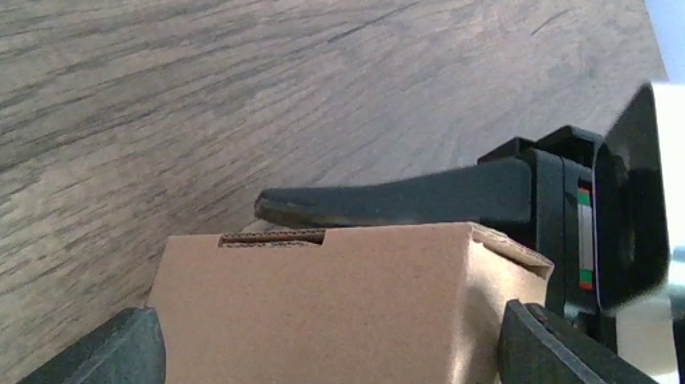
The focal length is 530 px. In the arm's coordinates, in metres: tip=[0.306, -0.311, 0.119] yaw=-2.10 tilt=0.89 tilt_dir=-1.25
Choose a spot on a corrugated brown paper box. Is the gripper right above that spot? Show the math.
Corrugated brown paper box: at (326, 345)
Where the gripper would land: (127, 296)
Gap right in the image ≈ 0.011 m
Gap up in the image ≈ -0.004 m
Image right, in the arm's axes = (cos(yaw), sin(yaw)) = (cos(-2.10), sin(-2.10)) = (-0.505, -0.863)
Image up, in the arm's axes = (-sin(yaw), cos(yaw)) = (0.863, -0.505)
Move = gap right × image right + gap up × image up = 0.011 × (-0.505, -0.863) + (-0.004) × (0.863, -0.505) = (-0.009, -0.007) m
Goal = tip + move = (0.306, -0.311) + (-0.009, -0.007) = (0.297, -0.318) m
Distance to move = √((-0.009)² + (-0.007)²) = 0.011 m
Lined up (within 0.02 m)? 0.011 < 0.02, so yes
